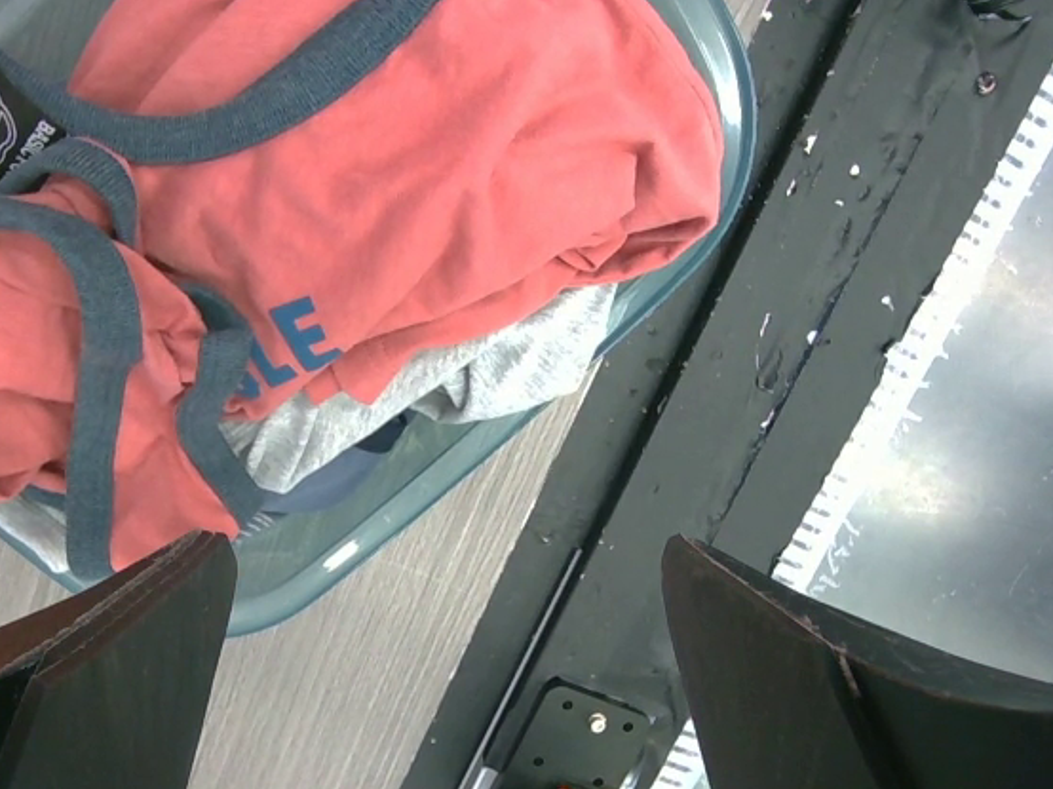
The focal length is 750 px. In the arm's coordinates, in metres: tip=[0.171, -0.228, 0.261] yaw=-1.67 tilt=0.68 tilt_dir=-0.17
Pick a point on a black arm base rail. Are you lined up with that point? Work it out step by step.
Black arm base rail: at (804, 337)
Going straight down, the gripper lands at: (427, 414)
Offset right in the picture ≈ 0.205 m
Offset up in the picture ≈ 0.029 m
Picture right, in the arm's axes = (cos(yaw), sin(yaw)) = (cos(-1.67), sin(-1.67)) = (-0.099, -0.995)
Picture up, in the arm's axes = (-sin(yaw), cos(yaw)) = (0.995, -0.099)
Move = offset right * picture right + offset up * picture up = 0.205 * (-0.099, -0.995) + 0.029 * (0.995, -0.099) = (0.009, -0.207) m
Goal = tip + move = (0.171, -0.228) + (0.009, -0.207) = (0.180, -0.435) m
Length of the move = sqrt(0.009^2 + (-0.207)^2) = 0.207 m
Lined up (within 0.02 m)? 0.207 >= 0.02, so no
